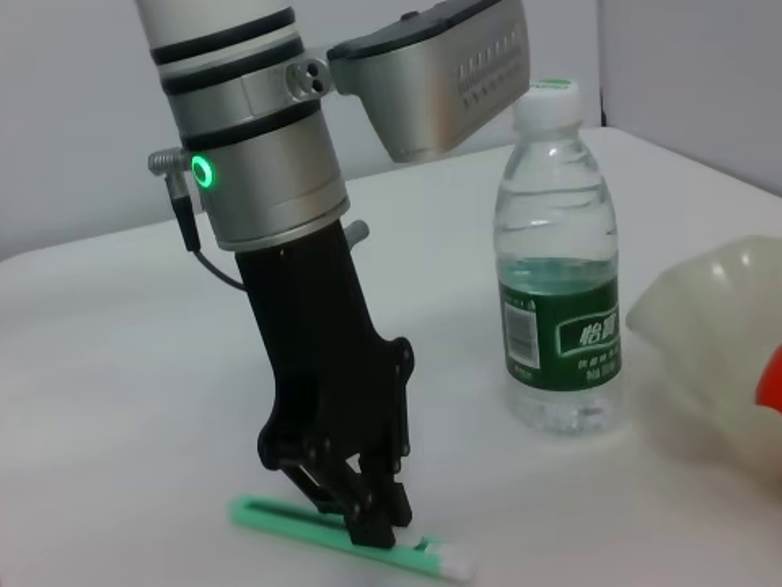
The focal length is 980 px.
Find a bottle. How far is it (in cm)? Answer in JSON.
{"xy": [559, 266], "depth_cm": 47.5}
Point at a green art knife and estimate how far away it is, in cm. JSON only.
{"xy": [344, 540], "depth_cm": 44.6}
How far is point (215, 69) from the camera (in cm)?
36.3
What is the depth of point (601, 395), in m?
0.498
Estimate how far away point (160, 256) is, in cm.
81.9
